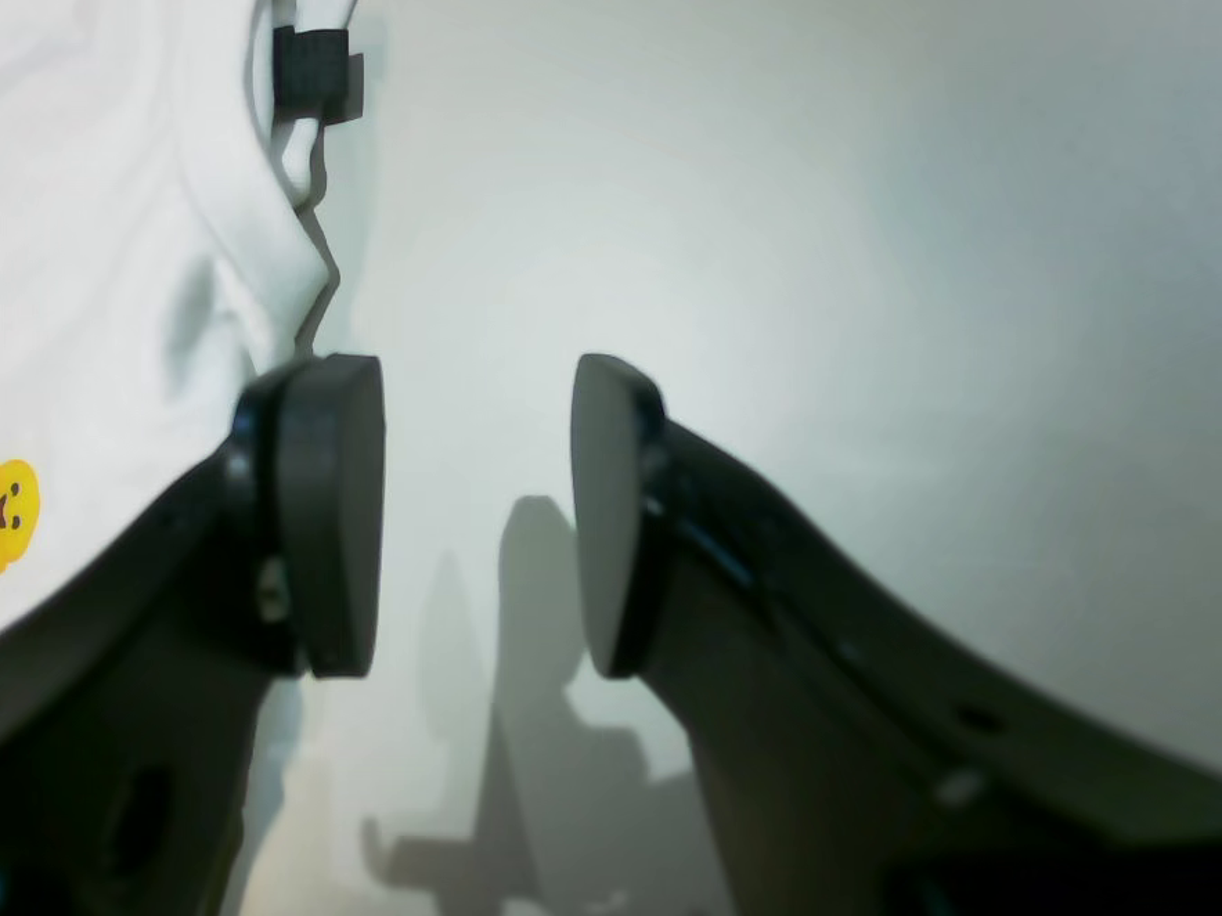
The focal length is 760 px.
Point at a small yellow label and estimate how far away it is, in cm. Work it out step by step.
Position in the image: (7, 501)
Opposite edges: (4, 462), (14, 561)
Span in pixels = √((14 - 4)² + (561 - 462)²) = 100 px
Actual span ≈ 3.0 cm
Distance from the camera = focal length · actual span / span in pixels = 760 · 3.0 / 100 = 22.8 cm
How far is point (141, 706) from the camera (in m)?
0.066
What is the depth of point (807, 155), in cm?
17.8
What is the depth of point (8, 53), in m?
0.241
